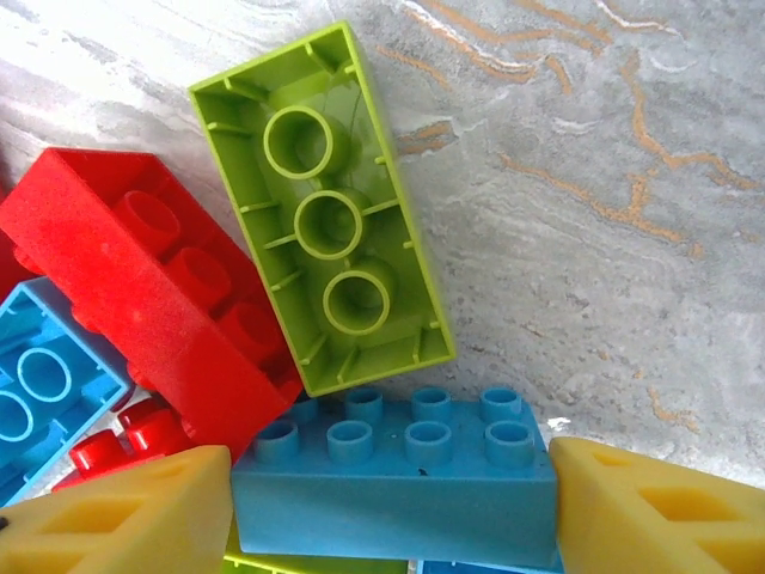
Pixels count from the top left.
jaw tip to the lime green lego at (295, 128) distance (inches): 2.8
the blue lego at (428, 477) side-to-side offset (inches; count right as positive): +0.3
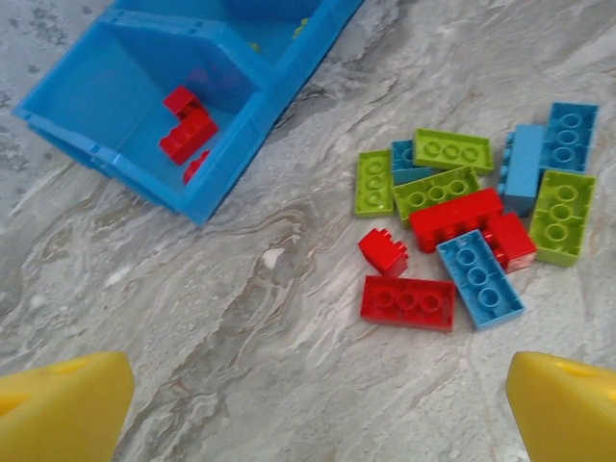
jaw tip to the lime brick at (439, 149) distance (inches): 10.2
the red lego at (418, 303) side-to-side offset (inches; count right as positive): +2.8
